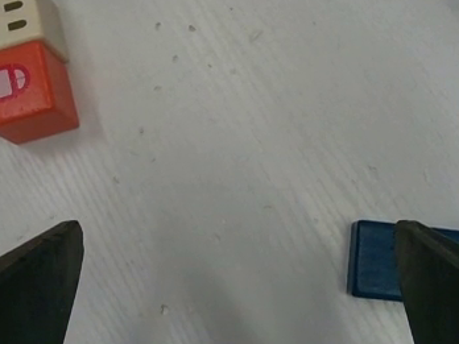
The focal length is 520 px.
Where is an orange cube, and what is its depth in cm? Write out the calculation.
Location: (21, 85)
Edges: (11, 48), (36, 138)
Apparent size = √((36 - 11)² + (138 - 48)²) = 93 px
Actual size ≈ 3.8 cm
Depth = focal length × actual size / apparent size = 520 × 3.8 / 93 = 21.2 cm
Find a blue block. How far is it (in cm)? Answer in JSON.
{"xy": [373, 276], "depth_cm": 19.7}
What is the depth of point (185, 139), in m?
0.22
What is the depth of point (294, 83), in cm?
22.7
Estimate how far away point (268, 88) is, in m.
0.23
